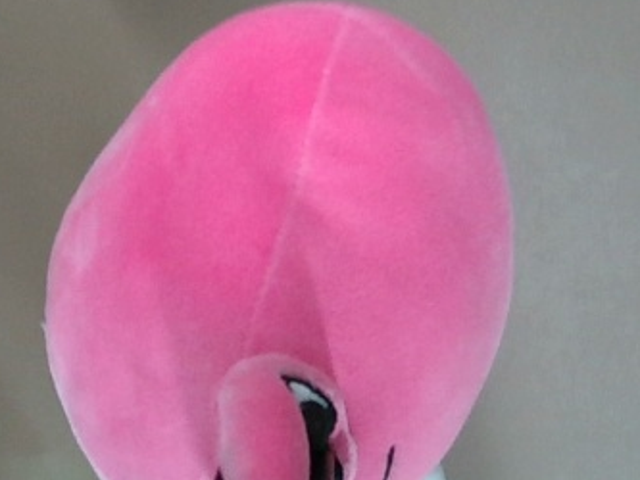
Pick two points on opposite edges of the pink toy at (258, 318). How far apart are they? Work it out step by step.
Actual size: about 12.5 cm
Edges: (75, 194), (447, 447)
Apparent size = sqrt((447 - 75)^2 + (447 - 194)^2) = 450 px
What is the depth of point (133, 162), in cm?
20.2
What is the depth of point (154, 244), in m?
0.185
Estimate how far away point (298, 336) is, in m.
0.176
